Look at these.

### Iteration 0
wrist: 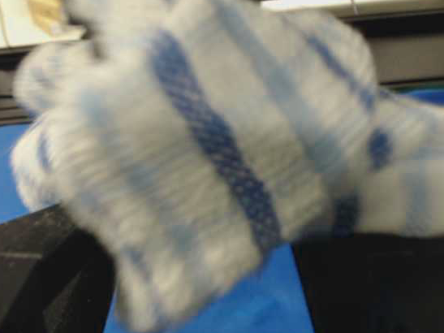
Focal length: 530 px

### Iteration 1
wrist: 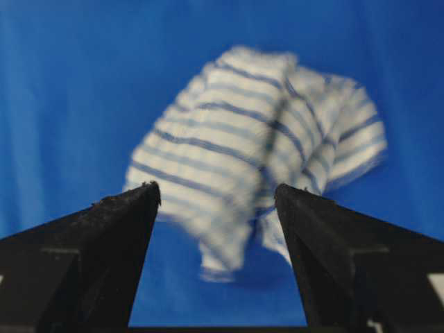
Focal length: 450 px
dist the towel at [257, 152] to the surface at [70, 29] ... 17.6 cm
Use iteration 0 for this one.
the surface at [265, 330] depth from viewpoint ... 37.5 cm
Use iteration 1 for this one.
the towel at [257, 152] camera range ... 27.3 cm
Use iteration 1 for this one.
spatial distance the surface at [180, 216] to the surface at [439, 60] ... 22.2 cm
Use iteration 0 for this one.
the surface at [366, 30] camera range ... 70.8 cm
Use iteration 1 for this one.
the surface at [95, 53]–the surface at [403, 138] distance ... 23.0 cm
